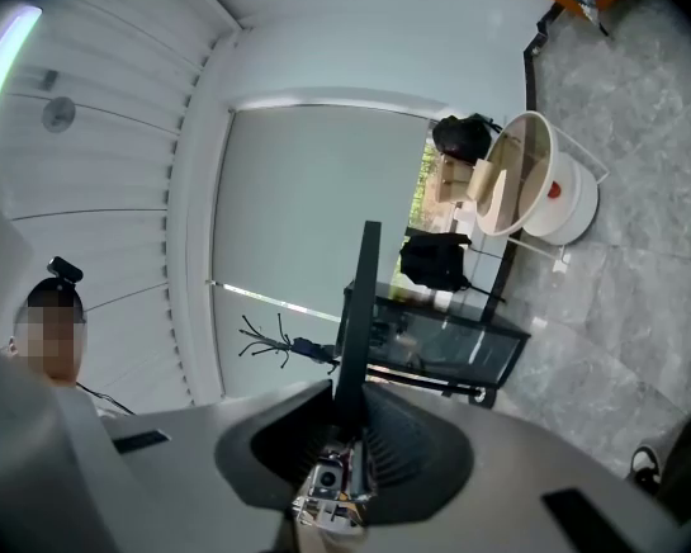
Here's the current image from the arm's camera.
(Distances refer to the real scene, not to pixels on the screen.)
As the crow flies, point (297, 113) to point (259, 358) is 2.2m.
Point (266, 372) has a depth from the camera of 1.8m.
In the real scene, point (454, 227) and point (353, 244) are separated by 0.8m, point to point.
